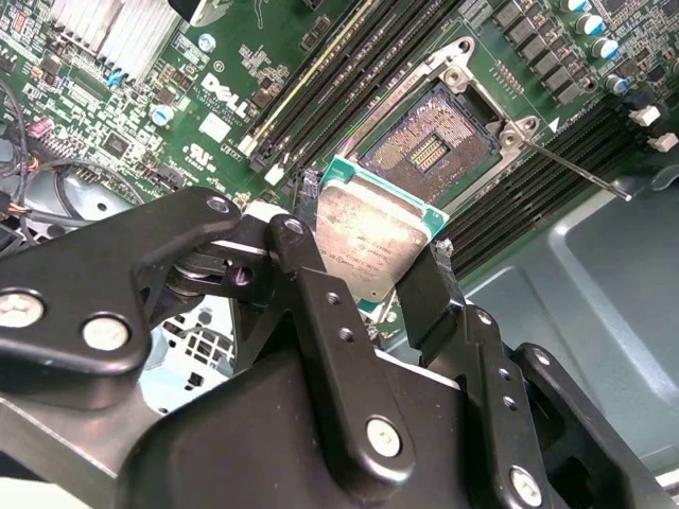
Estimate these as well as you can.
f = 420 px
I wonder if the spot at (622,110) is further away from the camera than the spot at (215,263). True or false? true
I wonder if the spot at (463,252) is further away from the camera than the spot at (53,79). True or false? true
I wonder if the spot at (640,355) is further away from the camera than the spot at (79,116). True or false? false
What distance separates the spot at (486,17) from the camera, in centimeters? 19.4 centimeters
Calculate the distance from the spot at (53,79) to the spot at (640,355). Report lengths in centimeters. 30.6 centimeters
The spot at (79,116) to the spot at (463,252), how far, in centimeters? 23.4 centimeters
